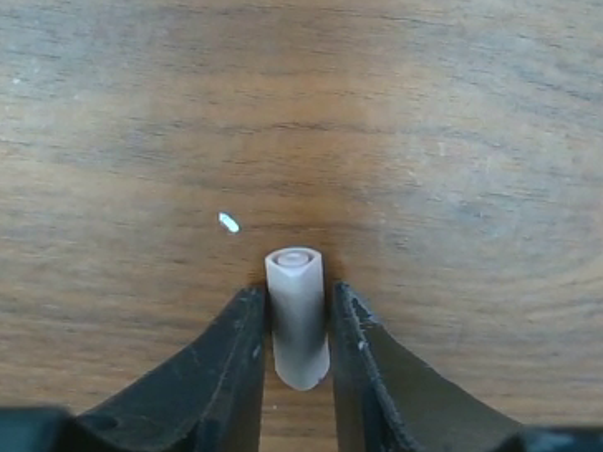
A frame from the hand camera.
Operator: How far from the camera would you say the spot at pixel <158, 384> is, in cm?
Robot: 8.9 centimetres or so.
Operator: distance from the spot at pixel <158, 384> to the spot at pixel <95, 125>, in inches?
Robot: Estimated: 2.6 inches.
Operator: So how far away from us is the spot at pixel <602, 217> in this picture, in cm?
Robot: Around 14.4 centimetres.
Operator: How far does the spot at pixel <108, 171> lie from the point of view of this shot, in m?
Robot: 0.139 metres.
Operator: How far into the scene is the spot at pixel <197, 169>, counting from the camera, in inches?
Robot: 5.5 inches from the camera.
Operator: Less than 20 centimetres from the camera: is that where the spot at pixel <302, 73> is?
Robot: yes
